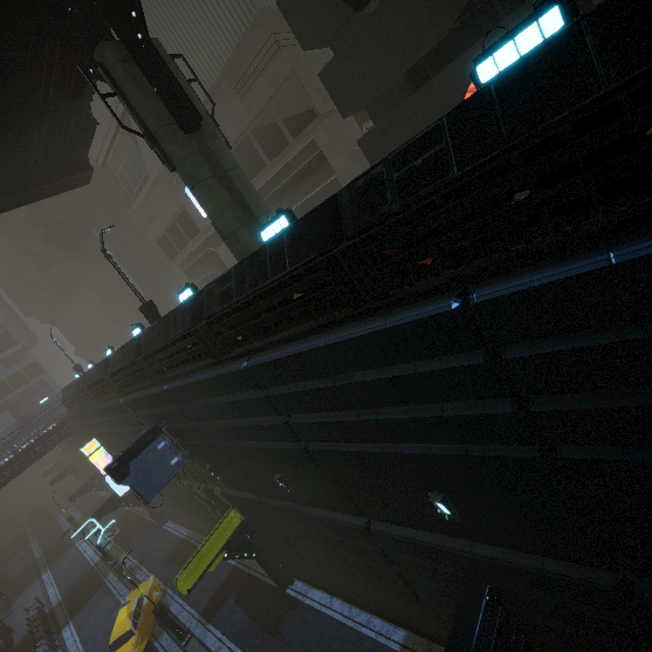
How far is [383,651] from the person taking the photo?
13.9 meters

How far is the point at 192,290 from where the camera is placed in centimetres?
1305

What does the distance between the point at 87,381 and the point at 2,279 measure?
6087 centimetres

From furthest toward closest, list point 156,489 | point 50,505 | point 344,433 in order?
point 50,505 → point 156,489 → point 344,433

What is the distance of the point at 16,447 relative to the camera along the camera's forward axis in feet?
105

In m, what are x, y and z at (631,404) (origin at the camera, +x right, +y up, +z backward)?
(3.72, -0.95, -4.77)

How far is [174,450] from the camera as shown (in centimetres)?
1584

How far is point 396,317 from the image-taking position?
19.8ft

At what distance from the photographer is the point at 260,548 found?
18000 mm

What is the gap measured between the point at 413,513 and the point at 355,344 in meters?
5.28

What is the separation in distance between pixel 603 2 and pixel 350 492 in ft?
35.0

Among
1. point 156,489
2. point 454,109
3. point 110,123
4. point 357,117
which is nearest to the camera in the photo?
point 454,109

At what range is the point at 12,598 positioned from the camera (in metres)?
35.9

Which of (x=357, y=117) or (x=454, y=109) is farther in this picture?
(x=357, y=117)

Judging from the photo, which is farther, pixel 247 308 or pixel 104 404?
pixel 104 404

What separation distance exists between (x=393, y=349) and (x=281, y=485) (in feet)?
28.9

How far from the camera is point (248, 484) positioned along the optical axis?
15321mm

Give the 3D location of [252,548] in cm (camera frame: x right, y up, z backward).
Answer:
(-350, -1042, -1773)

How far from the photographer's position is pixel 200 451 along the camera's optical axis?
15633mm

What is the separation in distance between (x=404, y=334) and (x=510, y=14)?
37.8 feet

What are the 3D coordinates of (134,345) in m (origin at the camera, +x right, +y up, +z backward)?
(-8.27, -0.85, -15.76)

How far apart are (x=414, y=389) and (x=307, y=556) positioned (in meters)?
12.5

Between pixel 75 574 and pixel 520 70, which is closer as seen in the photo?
pixel 520 70
